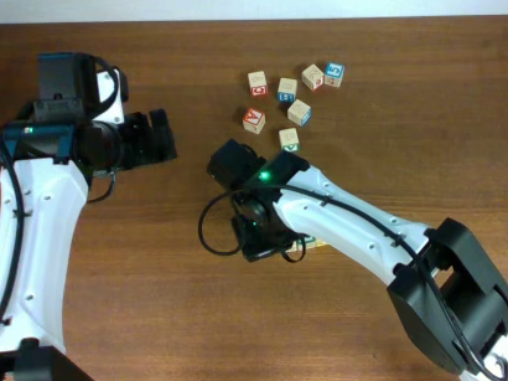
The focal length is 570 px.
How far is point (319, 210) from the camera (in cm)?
58.4
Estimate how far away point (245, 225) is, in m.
0.803
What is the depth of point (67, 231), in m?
0.505
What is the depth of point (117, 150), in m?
0.660
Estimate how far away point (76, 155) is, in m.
0.525
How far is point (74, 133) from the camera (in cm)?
52.8
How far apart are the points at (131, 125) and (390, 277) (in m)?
0.382
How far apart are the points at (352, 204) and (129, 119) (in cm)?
31.2
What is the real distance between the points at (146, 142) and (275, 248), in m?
0.230
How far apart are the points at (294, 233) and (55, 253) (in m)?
0.386
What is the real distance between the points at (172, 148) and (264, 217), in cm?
16.7
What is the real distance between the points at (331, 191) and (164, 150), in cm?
24.9
